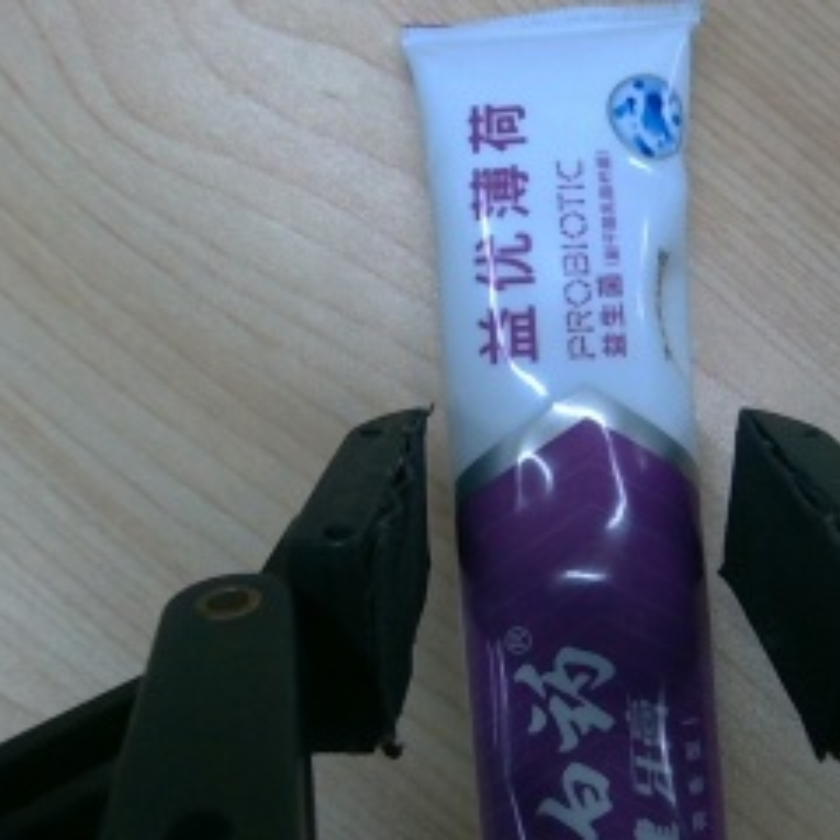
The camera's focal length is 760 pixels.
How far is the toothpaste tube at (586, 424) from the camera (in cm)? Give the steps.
Real span ≈ 3.3 cm
Endpoints: (454, 428), (692, 421)
Span in pixels = √((692 - 454)² + (428 - 421)²) = 238 px
Depth = focal length × real span / span in pixels = 760 × 3.3 / 238 = 10.5 cm
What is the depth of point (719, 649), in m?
0.12
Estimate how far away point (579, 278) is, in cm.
10.4
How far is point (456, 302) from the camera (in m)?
0.10
